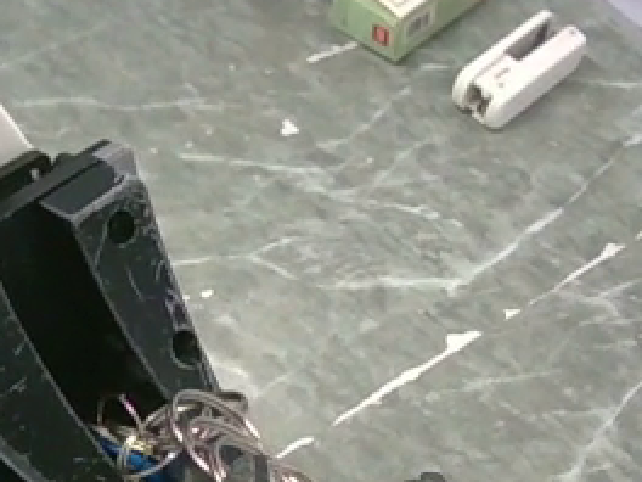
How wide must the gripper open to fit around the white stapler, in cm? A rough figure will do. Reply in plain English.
Approximately 4 cm.

